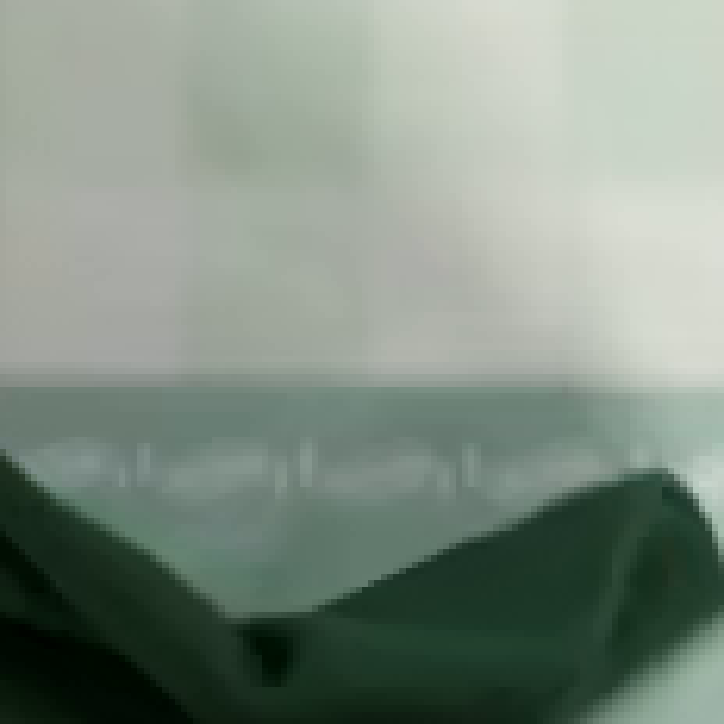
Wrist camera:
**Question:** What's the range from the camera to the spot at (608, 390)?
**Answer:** Roughly 319 millimeters.

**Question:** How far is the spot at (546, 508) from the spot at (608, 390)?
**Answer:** Roughly 29 millimeters.

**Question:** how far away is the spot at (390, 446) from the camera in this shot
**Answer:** Roughly 321 millimeters.

